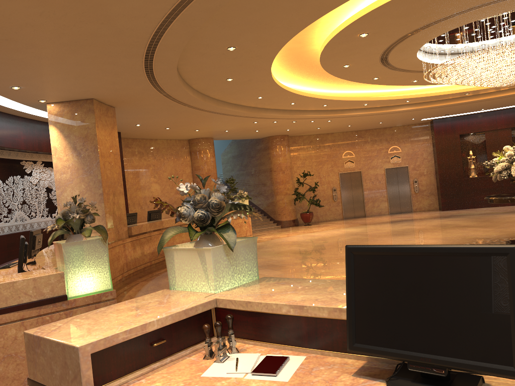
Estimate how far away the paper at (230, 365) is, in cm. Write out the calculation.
Edge pixels: (201, 376), (260, 353)
True span ≈ 27.4 cm
Span in pixels = √((260 − 201)² + (376 − 353)²) = 63 px
Focal length ≈ 450 px
Depth = focal length × true span ÷ span in pixels = 450 × 27.4 ÷ 63 = 195.7 cm
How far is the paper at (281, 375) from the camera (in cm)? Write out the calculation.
Edge pixels: (252, 379), (305, 356)
True span ≈ 24.1 cm
Span in pixels = √((305 − 252)² + (379 − 356)²) = 58 px
Depth = focal length × true span ÷ span in pixels = 450 × 24.1 ÷ 58 = 187.0 cm
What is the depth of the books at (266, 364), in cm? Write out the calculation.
Edge pixels: (248, 371), (288, 356)
True span ≈ 18.3 cm
Span in pixels = √((288 − 248)² + (371 − 356)²) = 43 px
Depth = focal length × true span ÷ span in pixels = 450 × 18.3 ÷ 43 = 191.5 cm
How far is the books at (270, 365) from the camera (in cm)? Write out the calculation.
Edge pixels: (251, 373), (288, 356)
True span ≈ 17.1 cm
Span in pixels = √((288 − 251)² + (373 − 356)²) = 41 px
Depth = focal length × true span ÷ span in pixels = 450 × 17.1 ÷ 41 = 187.7 cm
